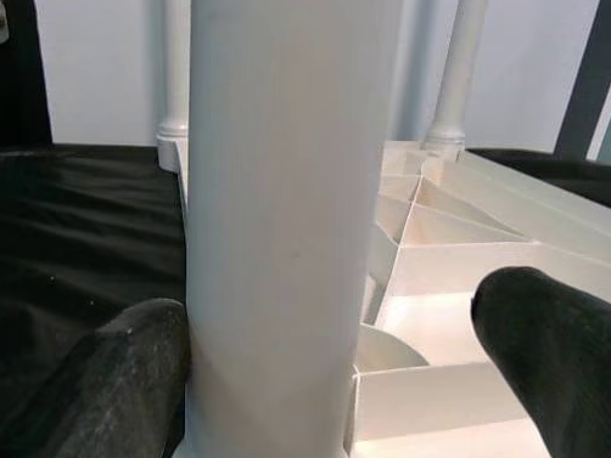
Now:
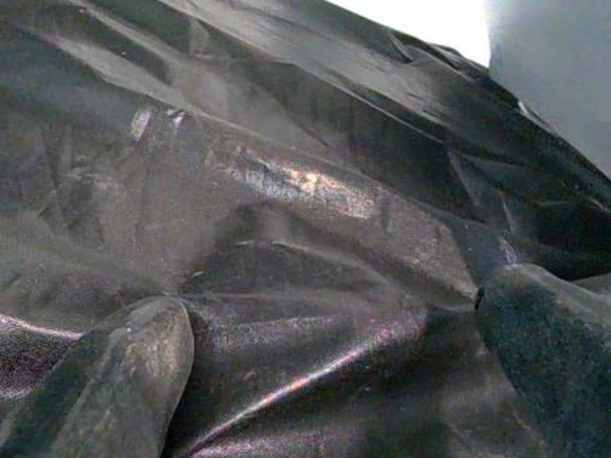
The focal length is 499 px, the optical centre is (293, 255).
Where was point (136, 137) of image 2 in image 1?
hidden
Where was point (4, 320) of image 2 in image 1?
out of view
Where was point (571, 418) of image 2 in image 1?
on the gripper
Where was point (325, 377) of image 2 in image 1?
out of view
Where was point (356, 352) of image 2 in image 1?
out of view
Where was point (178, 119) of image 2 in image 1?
hidden
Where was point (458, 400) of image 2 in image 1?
out of view
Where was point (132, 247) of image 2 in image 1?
out of view
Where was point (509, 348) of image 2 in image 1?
on the gripper
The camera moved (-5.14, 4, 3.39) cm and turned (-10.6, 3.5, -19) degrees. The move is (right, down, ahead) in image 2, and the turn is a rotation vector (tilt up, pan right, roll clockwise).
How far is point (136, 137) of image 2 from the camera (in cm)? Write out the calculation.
In image 1: hidden, so can't triangulate
Depth by eye: about 13.2 cm
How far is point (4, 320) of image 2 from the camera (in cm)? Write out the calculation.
In image 1: out of view, so can't triangulate
Depth by eye: about 9.7 cm
